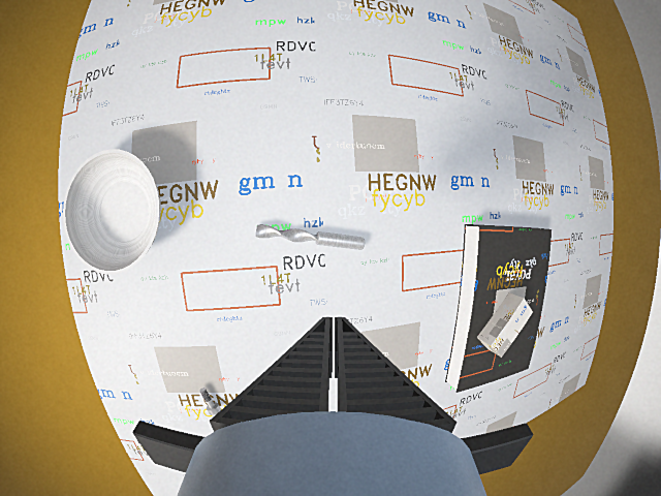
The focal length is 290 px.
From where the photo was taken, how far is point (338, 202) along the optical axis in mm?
270

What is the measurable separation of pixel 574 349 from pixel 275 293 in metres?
0.561

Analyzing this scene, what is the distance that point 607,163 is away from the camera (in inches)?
14.34

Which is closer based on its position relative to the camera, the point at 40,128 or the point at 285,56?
the point at 285,56

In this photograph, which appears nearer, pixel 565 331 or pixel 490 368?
pixel 490 368

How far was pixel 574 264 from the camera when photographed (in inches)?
14.14

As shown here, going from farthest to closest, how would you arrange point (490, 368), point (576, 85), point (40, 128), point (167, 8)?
point (40, 128)
point (576, 85)
point (490, 368)
point (167, 8)

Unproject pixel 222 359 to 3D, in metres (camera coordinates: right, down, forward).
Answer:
(-0.110, 0.113, 0.266)

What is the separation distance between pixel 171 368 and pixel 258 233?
6.90 inches

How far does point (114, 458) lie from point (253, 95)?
1.928 metres

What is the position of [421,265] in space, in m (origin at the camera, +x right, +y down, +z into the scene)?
(0.097, 0.018, 0.296)

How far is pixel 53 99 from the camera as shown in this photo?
2.498ft

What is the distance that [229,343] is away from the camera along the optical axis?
266 millimetres

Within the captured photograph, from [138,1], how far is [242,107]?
0.704 feet

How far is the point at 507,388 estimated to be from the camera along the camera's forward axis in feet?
1.170

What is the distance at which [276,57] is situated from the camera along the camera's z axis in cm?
24.0

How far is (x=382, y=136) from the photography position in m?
0.271
